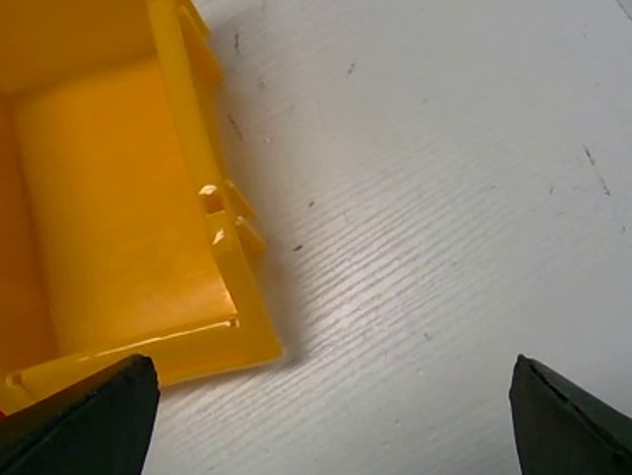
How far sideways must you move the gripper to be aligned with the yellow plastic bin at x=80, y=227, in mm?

Roughly 132 millimetres left.

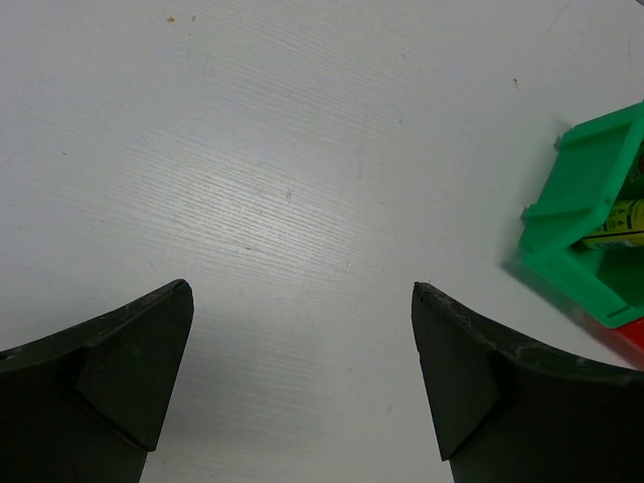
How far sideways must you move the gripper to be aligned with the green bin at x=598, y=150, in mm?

Roughly 254 millimetres right.

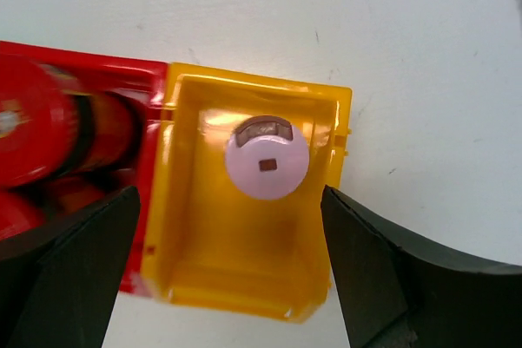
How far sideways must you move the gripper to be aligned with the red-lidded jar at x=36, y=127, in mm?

Roughly 96 millimetres left.

